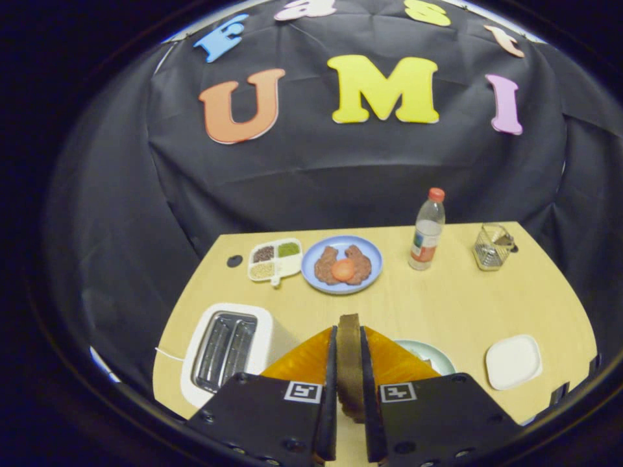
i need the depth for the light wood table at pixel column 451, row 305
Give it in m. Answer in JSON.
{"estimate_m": 0.354}
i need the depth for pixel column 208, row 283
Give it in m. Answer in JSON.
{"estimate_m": 0.544}
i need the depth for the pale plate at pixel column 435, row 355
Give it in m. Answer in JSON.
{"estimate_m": 0.256}
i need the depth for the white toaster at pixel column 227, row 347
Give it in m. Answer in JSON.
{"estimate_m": 0.220}
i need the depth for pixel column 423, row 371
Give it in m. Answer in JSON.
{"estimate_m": 0.065}
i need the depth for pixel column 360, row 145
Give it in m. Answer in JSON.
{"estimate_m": 0.612}
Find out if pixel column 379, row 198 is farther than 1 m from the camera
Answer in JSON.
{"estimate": false}
